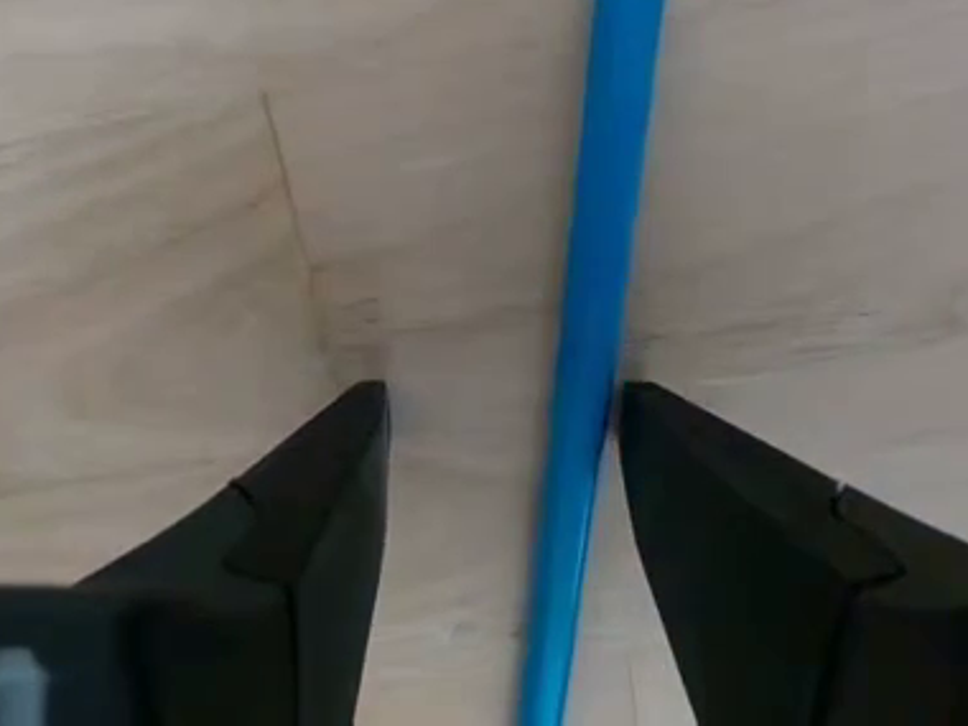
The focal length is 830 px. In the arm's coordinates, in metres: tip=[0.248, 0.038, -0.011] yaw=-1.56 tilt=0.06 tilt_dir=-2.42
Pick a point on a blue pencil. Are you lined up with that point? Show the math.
Blue pencil: pixel (602, 268)
Going straight down, the gripper lands at: (503, 411)
Offset right in the image ≈ 0.011 m
Offset up in the image ≈ 0.022 m
Image right, in the arm's axes = (cos(yaw), sin(yaw)) = (cos(-1.56), sin(-1.56)) = (0.011, -1.000)
Image up, in the arm's axes = (-sin(yaw), cos(yaw)) = (1.000, 0.011)
Move = offset right × image right + offset up × image up = 0.011 × (0.011, -1.000) + 0.022 × (1.000, 0.011) = (0.022, -0.011) m
New position = tip + move = (0.248, 0.038) + (0.022, -0.011) = (0.270, 0.027) m
Length of the move = √(0.022² + (-0.011)²) = 0.025 m
Lined up (within 0.02 m)? 0.025 ≥ 0.02, so no
